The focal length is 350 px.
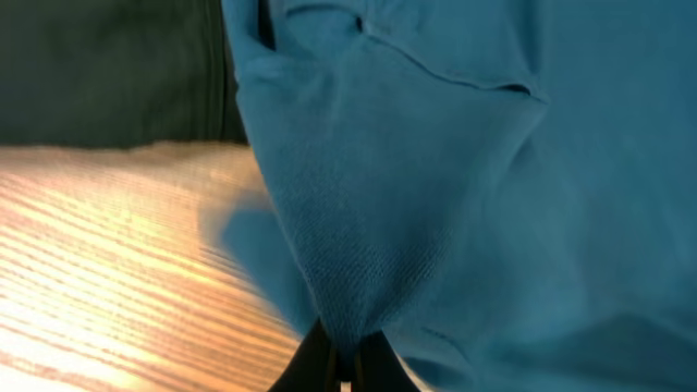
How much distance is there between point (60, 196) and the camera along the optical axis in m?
0.239

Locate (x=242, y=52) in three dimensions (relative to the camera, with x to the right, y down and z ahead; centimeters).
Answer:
(-6.5, -8.7, 21.2)

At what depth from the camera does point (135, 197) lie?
24.9 cm

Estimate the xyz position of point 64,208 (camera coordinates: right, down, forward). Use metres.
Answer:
(-0.196, 0.008, 0.240)

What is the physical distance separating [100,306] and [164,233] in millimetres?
67

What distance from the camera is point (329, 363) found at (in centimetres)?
6.4

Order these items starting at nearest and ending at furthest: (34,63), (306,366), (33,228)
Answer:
1. (306,366)
2. (34,63)
3. (33,228)

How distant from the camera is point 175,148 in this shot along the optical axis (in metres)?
0.253

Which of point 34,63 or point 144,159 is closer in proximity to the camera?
point 34,63

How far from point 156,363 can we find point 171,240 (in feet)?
0.299

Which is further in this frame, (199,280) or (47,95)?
(199,280)

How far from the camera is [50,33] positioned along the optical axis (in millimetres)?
176

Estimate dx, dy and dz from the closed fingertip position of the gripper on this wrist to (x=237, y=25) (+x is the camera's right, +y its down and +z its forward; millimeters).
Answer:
(-67, -138, 118)

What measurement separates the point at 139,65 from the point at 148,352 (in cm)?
19.7

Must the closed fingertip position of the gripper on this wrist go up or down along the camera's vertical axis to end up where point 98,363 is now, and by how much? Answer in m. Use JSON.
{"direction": "down", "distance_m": 0.084}

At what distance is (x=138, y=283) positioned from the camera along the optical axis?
252 millimetres

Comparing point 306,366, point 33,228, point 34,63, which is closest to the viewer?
point 306,366

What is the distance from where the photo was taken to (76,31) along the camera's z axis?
180 mm

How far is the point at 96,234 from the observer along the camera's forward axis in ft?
0.803

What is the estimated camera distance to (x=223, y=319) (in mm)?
265

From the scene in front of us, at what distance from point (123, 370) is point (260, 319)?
0.332 ft

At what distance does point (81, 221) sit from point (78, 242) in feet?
0.047

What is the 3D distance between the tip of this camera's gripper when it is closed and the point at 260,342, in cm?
20.4

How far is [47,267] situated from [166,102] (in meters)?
0.146

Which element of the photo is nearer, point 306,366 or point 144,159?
point 306,366

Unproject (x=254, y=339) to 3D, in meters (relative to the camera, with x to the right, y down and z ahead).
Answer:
(-0.073, 0.109, 0.270)

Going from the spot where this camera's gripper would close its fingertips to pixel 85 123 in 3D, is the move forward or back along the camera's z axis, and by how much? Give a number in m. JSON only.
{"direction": "forward", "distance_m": 0.099}
